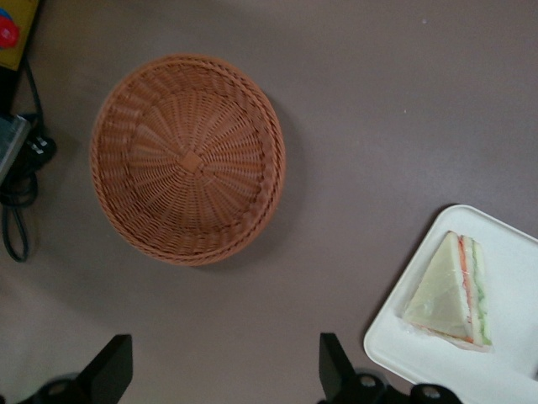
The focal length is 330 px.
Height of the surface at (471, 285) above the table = 25 millimetres.
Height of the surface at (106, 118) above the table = 51 millimetres.
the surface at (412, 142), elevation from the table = 0 millimetres.
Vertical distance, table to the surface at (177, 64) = 51 millimetres.
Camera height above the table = 486 millimetres.
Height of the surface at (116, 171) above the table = 28 millimetres.
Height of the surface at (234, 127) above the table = 17 millimetres.
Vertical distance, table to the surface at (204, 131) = 19 millimetres.
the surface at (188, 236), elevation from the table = 24 millimetres.
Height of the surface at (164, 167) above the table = 15 millimetres.
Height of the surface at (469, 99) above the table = 0 millimetres.
